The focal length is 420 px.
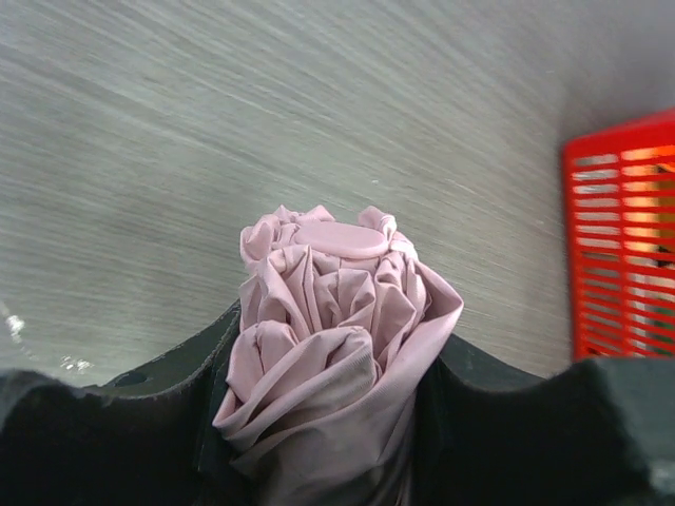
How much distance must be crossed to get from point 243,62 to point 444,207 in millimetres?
199

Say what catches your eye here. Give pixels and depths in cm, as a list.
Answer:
- streaky grey bench [264, 106]: 26.6 cm
- basket [622, 241]: 40.0 cm
- umbrella [326, 316]: 10.2 cm

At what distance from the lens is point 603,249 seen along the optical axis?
0.419m

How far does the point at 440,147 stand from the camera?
13.71 inches

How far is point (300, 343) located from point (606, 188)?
413 millimetres

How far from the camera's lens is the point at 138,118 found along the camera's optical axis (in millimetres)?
230

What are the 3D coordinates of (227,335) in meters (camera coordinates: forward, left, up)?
(0.104, 0.028, -0.020)

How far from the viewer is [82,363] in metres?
0.230

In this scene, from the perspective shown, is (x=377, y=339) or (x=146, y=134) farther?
(x=146, y=134)

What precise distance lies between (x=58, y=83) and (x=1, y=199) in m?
0.065

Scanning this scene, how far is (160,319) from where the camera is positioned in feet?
0.816

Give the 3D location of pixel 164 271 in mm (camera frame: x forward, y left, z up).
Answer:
(246, 104, -10)

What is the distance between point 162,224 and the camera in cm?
24.3

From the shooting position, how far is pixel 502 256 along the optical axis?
0.407 metres

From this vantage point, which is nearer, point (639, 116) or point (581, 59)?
point (581, 59)

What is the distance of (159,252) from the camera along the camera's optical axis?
0.801 ft

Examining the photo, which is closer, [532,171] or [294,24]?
[294,24]

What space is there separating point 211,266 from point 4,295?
10.5cm
